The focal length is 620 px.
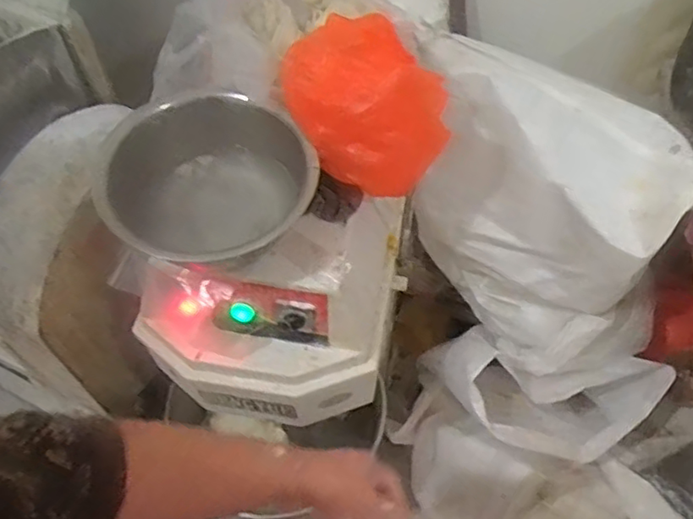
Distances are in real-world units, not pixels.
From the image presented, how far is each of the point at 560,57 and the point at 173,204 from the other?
0.645 meters

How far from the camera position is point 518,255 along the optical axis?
2.909 feet

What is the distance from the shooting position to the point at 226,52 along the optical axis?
0.628 m

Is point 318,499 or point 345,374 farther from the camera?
point 345,374

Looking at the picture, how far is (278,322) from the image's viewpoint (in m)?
0.708

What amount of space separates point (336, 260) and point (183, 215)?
17.3 centimetres

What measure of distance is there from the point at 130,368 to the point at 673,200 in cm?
74.5

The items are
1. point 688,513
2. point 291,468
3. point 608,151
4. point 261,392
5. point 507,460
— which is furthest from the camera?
point 507,460

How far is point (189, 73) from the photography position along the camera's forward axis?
0.680 meters

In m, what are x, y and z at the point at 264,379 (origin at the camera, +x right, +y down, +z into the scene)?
(-0.096, 0.140, 0.726)

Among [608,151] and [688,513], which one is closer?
[608,151]

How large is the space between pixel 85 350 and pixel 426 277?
2.085 feet

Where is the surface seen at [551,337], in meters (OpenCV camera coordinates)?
(0.303, 0.116, 0.915)

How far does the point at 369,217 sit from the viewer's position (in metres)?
0.763

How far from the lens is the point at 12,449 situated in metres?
0.309

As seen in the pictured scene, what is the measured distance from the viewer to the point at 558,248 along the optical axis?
85.3 cm

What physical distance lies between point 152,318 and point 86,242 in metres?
0.116

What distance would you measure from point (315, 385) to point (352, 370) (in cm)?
4.8

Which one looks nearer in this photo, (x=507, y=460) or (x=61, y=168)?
(x=61, y=168)

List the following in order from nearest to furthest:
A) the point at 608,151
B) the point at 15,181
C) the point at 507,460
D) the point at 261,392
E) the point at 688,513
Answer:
the point at 15,181 < the point at 261,392 < the point at 608,151 < the point at 688,513 < the point at 507,460

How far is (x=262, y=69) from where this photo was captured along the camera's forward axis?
0.637m

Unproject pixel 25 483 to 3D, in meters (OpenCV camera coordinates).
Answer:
(-0.153, 0.107, 0.297)

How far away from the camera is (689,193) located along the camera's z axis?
726mm
